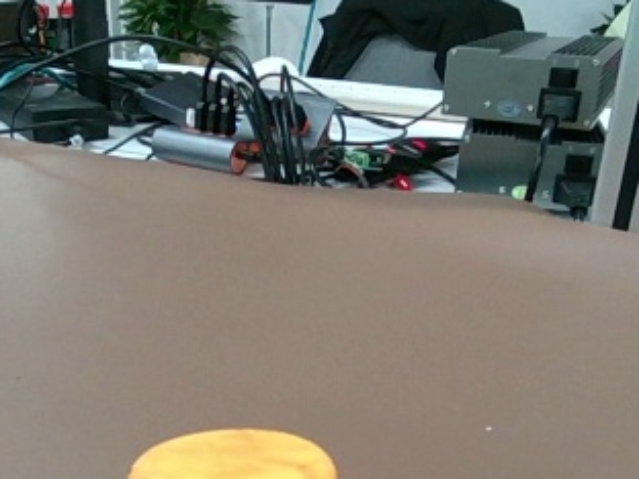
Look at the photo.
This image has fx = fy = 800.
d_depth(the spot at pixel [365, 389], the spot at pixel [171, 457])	19.5 cm
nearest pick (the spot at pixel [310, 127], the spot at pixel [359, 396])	the spot at pixel [359, 396]
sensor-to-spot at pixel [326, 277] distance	46.3 cm
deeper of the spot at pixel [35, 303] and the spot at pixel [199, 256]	the spot at pixel [199, 256]
